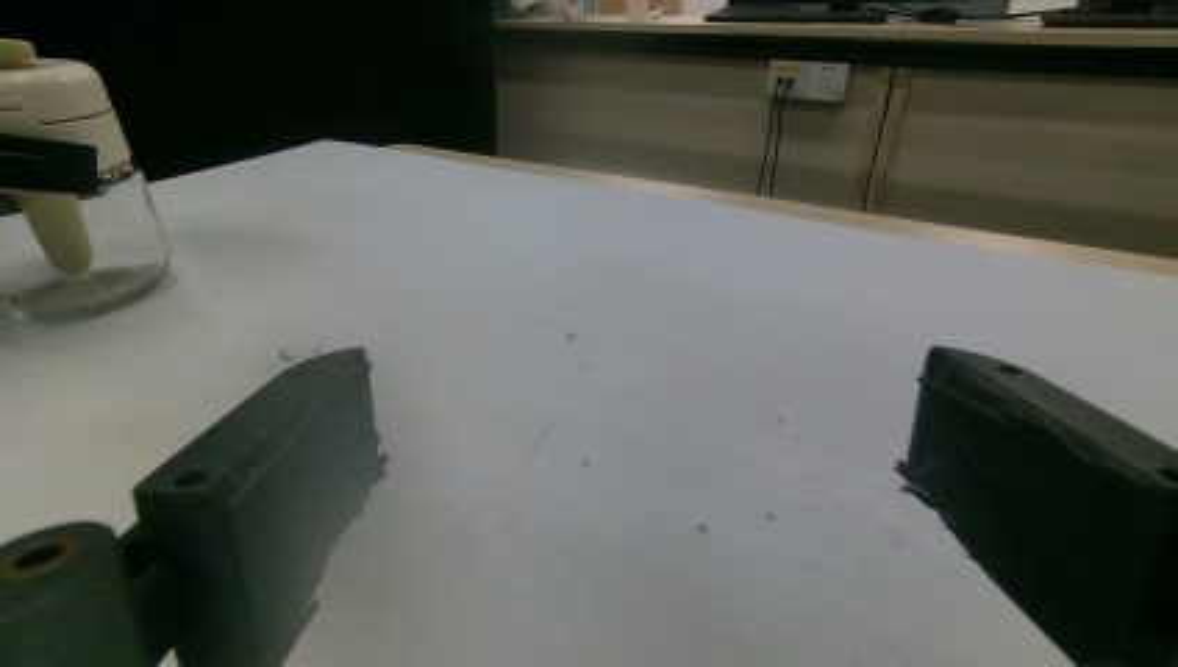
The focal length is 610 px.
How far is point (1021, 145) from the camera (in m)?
1.205
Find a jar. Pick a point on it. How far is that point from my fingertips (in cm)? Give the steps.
Where the fingertips would meet: at (635, 379), depth ≈ 11.2 cm
Jar: at (59, 106), depth ≈ 27.4 cm
Ahead = object depth - fingertip depth = 27.4 - 11.2 = 16.2 cm
Right of the fingertips ≈ -25.0 cm
Down from the fingertips ≈ -11.2 cm
Distance = √(ahead² + right² + down²) = √(16.2² + (-25.0)² + (-11.2)²) = 31.8 cm
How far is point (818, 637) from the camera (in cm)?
15.4
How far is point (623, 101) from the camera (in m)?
1.571
